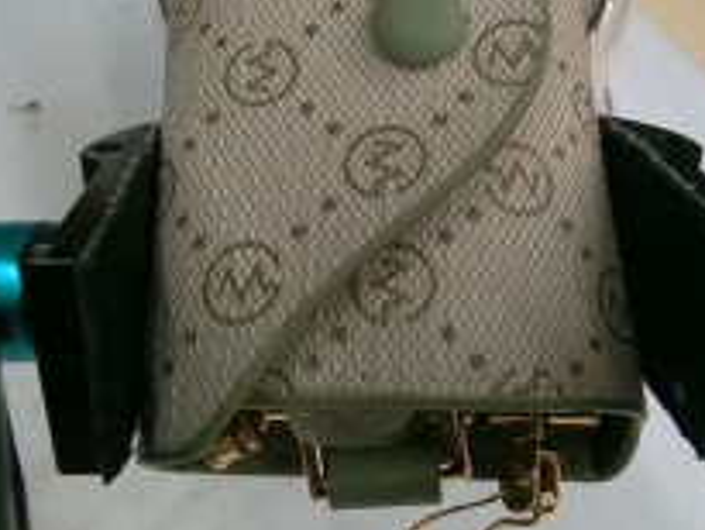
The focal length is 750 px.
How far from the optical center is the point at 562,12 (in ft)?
0.33

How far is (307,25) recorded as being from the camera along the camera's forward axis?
0.10 m

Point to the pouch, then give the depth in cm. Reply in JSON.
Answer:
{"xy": [376, 129], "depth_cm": 9.2}

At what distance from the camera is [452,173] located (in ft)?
0.30

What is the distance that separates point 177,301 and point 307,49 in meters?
0.04

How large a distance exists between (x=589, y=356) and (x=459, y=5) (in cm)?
4.6

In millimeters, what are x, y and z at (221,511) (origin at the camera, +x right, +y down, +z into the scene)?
(-37, 70, 216)

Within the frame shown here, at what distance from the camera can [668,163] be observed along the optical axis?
3.60 inches

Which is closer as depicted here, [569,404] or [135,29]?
[569,404]

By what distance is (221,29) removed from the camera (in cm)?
9.8

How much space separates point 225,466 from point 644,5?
0.32 metres

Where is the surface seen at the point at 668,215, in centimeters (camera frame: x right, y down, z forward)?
(3.7, -0.6, 9.0)

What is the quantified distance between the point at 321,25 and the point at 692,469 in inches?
8.26

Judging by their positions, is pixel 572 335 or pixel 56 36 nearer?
pixel 572 335

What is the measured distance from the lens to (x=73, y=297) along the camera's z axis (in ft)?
0.25

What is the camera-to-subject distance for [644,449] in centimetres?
24.6

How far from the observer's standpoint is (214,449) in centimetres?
9.1
